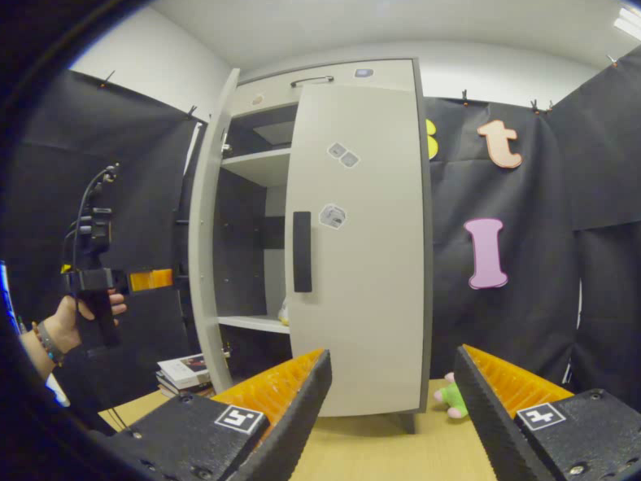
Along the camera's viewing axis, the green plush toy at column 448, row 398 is 60 centimeters out.
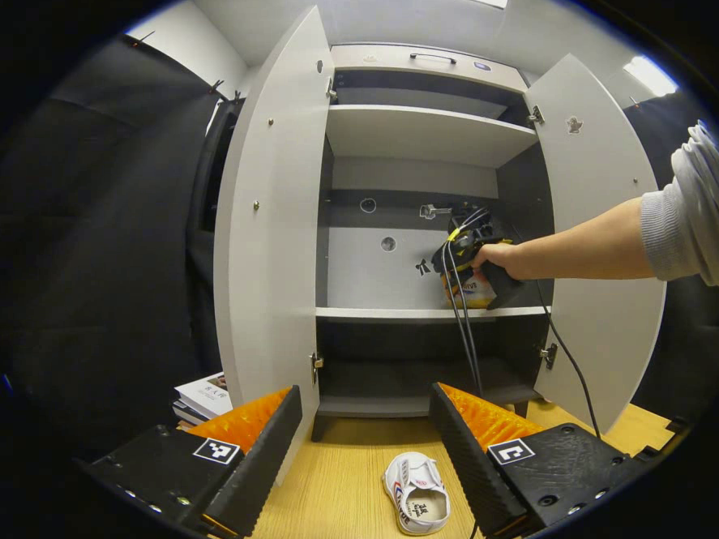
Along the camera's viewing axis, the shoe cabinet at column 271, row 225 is 23 centimeters out.
